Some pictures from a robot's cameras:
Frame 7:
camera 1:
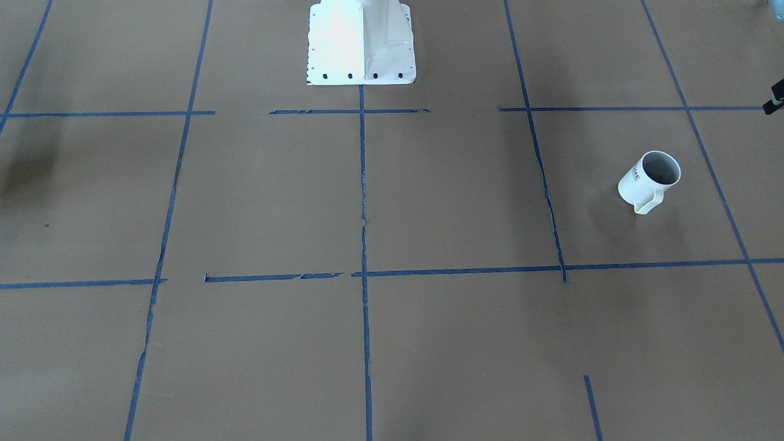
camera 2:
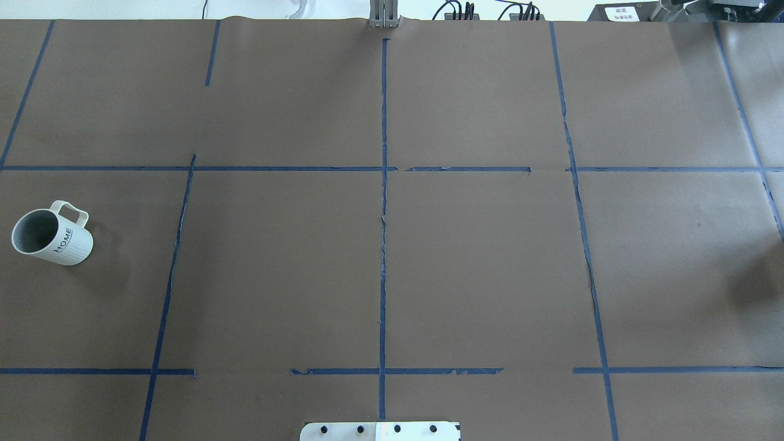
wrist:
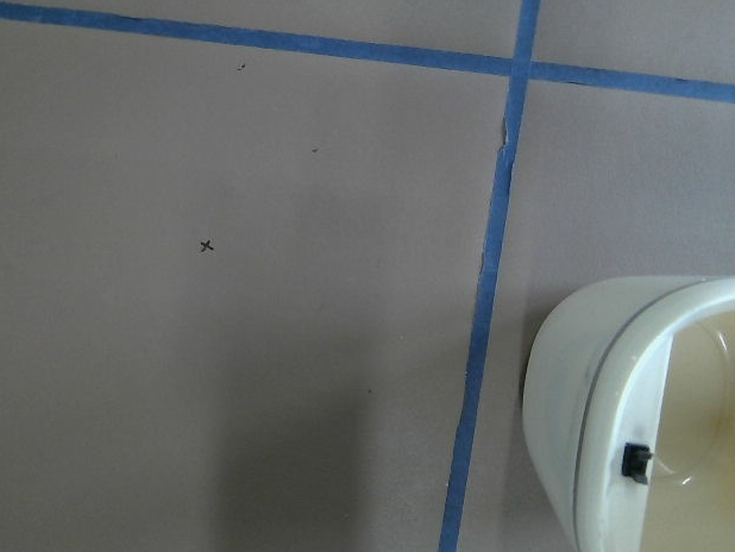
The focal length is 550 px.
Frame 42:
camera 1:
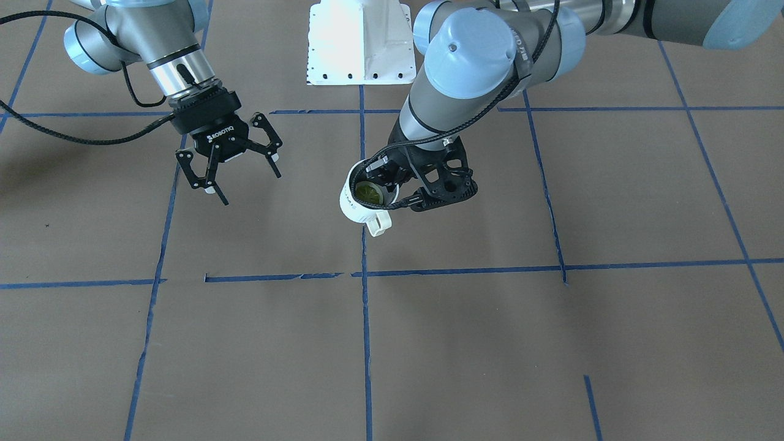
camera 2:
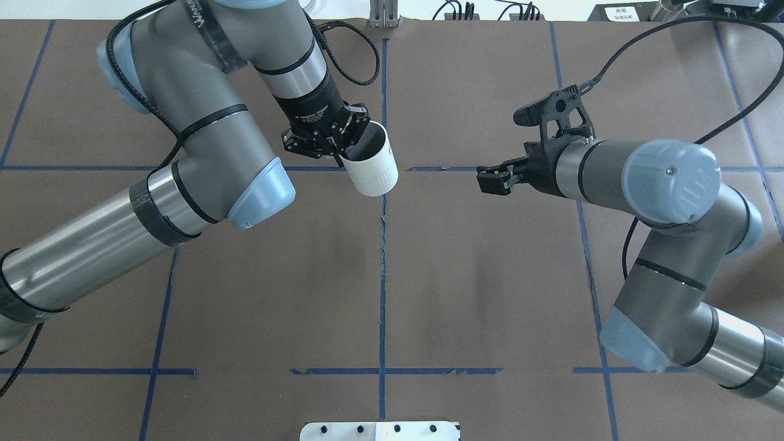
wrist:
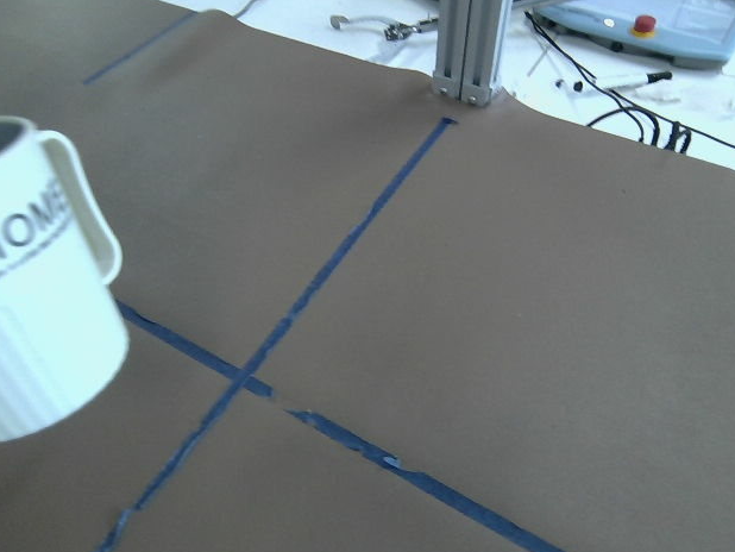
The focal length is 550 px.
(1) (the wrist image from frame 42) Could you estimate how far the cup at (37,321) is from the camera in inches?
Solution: Looks like 8.2 in.
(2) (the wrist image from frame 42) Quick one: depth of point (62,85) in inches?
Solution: That's 25.0 in.
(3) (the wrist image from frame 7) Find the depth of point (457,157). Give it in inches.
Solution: 12.4 in from the camera.
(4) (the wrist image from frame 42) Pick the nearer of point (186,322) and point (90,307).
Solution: Point (90,307) is in front.
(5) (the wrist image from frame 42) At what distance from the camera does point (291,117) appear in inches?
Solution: Approximately 22.9 in.
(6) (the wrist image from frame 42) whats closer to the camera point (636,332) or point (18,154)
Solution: Point (18,154) is closer.
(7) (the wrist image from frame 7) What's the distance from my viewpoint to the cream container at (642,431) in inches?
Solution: Roughly 7.3 in from the viewpoint.
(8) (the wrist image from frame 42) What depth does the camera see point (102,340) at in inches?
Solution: 9.4 in or so.
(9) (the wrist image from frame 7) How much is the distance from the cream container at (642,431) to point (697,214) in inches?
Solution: Roughly 6.9 in.
